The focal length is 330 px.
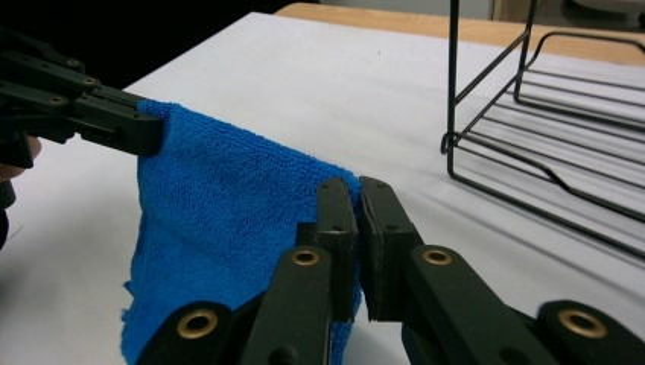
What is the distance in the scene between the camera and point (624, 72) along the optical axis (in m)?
0.284

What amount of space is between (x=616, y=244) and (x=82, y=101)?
298mm

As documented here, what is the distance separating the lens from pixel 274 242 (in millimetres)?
139

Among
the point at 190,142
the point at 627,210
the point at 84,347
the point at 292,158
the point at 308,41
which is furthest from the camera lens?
the point at 308,41

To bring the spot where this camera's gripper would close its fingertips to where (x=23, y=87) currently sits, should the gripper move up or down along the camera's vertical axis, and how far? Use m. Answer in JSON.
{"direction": "up", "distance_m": 0.053}

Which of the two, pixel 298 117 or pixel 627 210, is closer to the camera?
pixel 627 210

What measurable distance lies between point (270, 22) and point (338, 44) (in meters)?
0.194

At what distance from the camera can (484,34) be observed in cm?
41.6

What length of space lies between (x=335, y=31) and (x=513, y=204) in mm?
369

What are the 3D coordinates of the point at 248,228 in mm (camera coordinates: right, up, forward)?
(-34, -22, 153)

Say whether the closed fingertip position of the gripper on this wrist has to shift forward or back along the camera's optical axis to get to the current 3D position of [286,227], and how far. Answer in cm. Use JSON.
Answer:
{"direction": "forward", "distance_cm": 2.2}

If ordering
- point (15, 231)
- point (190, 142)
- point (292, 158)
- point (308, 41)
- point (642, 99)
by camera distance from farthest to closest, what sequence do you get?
1. point (308, 41)
2. point (15, 231)
3. point (642, 99)
4. point (190, 142)
5. point (292, 158)

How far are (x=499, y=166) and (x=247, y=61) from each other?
1.237ft

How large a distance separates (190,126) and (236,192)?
4.2 cm

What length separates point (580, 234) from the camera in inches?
7.81

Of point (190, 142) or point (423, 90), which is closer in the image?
point (190, 142)

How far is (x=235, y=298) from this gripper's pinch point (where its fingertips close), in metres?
0.087

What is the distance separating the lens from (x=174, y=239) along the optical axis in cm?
18.0

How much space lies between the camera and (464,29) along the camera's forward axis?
436mm

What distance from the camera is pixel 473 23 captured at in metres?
0.442

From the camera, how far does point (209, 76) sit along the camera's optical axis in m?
0.479

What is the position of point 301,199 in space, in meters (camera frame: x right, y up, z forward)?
(-0.008, -0.007, 0.127)

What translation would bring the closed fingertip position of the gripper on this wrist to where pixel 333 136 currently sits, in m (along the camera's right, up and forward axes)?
(0.003, 0.051, 0.206)

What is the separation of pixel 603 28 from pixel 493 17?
18.18 inches

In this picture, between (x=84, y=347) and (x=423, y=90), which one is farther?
(x=423, y=90)

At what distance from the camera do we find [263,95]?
40.5cm

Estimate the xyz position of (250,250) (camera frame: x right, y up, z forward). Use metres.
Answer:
(-0.033, -0.032, 0.153)
